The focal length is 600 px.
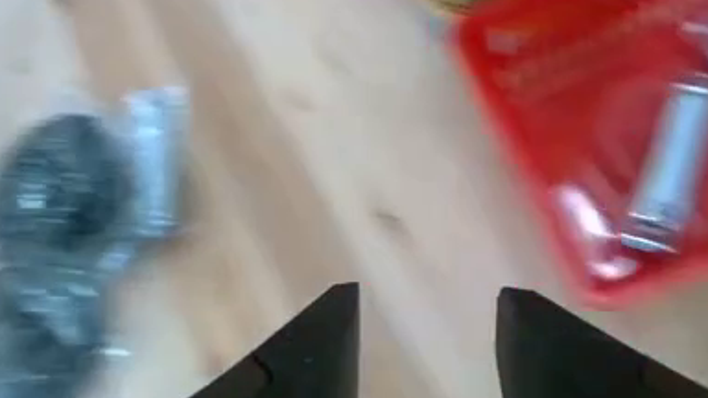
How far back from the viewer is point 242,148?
289mm

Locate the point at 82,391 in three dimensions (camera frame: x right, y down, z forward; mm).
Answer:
(-122, 87, 271)

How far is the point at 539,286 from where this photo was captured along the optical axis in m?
0.231

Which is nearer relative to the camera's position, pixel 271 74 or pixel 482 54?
pixel 482 54

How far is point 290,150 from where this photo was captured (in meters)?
0.281

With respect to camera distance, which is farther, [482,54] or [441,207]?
[441,207]

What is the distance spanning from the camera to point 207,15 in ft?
1.054

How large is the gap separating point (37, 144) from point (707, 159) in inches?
11.90

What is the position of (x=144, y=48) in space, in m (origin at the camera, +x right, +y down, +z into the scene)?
(-0.113, -0.081, 0.326)

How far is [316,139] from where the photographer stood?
10.99 inches

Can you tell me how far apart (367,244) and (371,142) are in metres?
0.047

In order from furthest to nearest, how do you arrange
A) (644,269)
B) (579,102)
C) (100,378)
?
(100,378) > (579,102) > (644,269)

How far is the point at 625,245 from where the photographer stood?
22.3 cm

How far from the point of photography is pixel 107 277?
11.28 inches

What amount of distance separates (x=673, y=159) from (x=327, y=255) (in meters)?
0.143

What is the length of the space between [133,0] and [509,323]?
1.038 feet

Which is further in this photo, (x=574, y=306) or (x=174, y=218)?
(x=174, y=218)

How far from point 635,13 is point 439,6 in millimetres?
78

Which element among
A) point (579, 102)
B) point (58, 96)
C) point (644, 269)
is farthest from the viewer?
point (58, 96)

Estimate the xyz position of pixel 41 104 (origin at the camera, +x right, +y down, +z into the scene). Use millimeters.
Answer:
(-172, -52, 334)

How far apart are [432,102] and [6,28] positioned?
0.266 meters

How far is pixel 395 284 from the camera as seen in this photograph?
0.247 m

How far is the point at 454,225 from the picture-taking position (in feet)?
0.814
